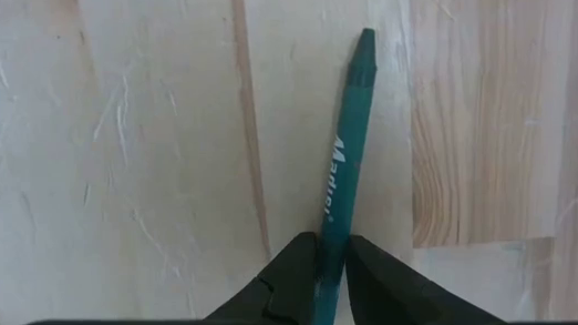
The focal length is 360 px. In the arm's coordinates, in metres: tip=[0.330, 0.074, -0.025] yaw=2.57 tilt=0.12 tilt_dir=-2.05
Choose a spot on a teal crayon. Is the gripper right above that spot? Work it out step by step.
Teal crayon: pixel (348, 148)
Spot straight below the gripper: (331, 246)
Error right in the image ≈ 0.002 m
Error up in the image ≈ 0.031 m
Image right, in the arm's axes = (cos(yaw), sin(yaw)) = (cos(2.57), sin(2.57)) = (-0.841, 0.541)
Image up, in the arm's axes = (-sin(yaw), cos(yaw)) = (-0.541, -0.841)
Move = error right * image right + error up * image up = 0.002 * (-0.841, 0.541) + 0.031 * (-0.541, -0.841) = (-0.018, -0.025) m
New position = tip + move = (0.330, 0.074) + (-0.018, -0.025) = (0.312, 0.049) m
Length of the move = sqrt((-0.018)^2 + (-0.025)^2) = 0.031 m
Lined up (within 0.02 m)? 0.031 >= 0.02, so no
